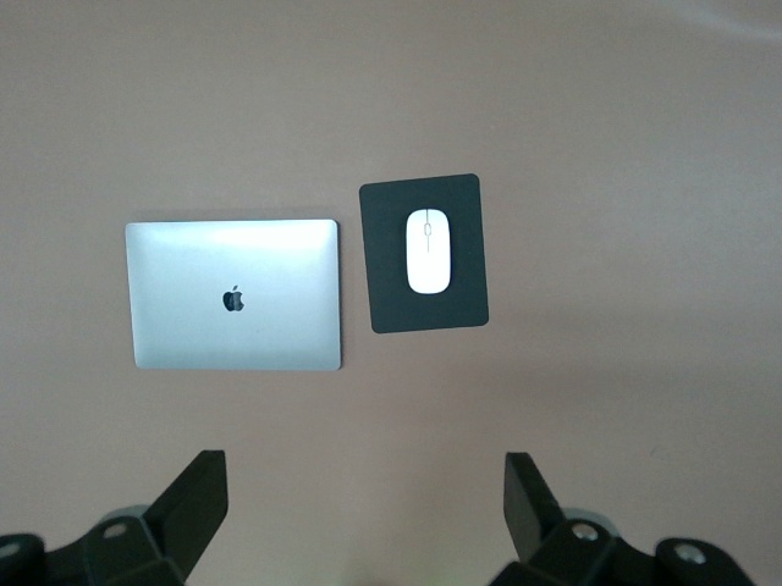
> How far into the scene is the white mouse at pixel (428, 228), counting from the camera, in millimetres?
approx. 634 millimetres
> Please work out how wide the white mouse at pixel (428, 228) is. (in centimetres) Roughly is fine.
approx. 6 centimetres
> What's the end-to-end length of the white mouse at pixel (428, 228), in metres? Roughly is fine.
approx. 0.11 metres
